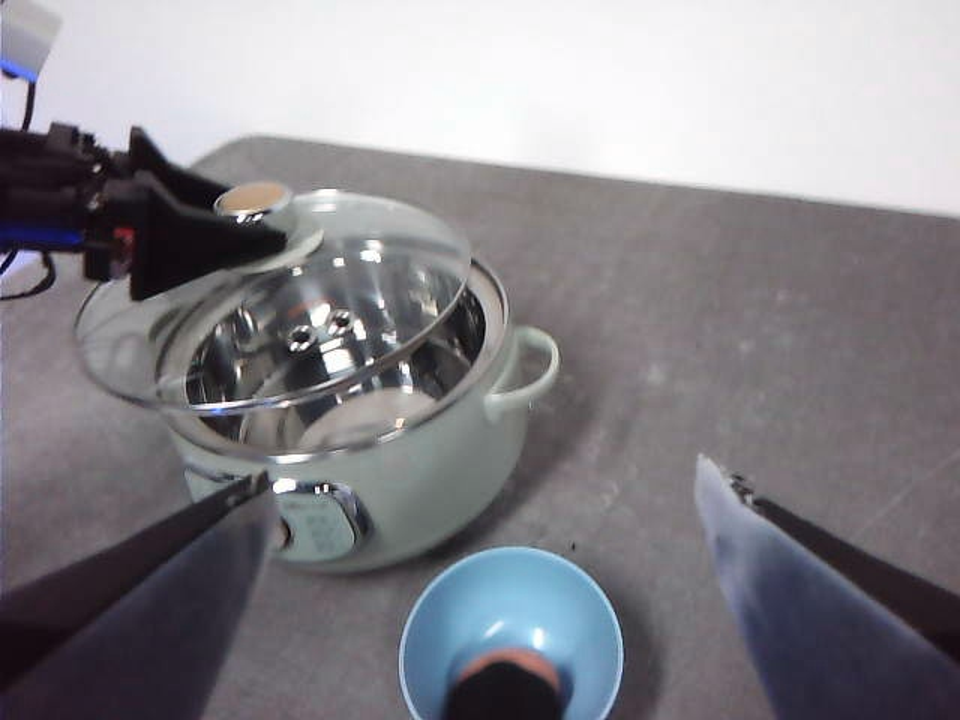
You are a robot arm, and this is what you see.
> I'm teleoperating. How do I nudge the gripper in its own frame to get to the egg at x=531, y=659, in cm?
right 2.4 cm, down 23.4 cm, forward 19.0 cm
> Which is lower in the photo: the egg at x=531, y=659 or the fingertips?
the egg at x=531, y=659
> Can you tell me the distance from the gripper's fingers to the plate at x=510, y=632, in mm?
~312 mm
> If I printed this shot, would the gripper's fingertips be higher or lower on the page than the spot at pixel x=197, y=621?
higher
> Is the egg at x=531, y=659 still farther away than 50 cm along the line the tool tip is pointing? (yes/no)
no
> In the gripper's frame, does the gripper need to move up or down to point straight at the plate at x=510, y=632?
down
